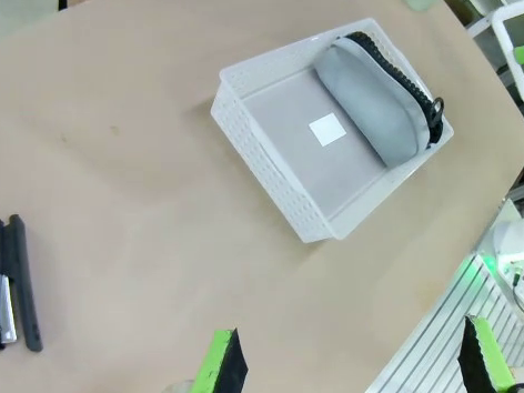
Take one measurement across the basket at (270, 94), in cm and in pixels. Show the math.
Actual span ≈ 21.3 cm
Opposite edges: (280, 48), (387, 196)
Apparent span = sqrt((387 - 280)^2 + (196 - 48)^2) = 183 px
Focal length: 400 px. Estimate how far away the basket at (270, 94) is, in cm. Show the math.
Distance = focal length * actual span / apparent span = 400 * 21.3 / 183 = 46.6 cm
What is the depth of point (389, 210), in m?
0.554
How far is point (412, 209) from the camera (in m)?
0.579
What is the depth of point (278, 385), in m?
0.400
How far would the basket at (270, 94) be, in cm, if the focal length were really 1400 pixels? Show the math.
Distance = focal length * actual span / apparent span = 1400 * 21.3 / 183 = 163.0 cm
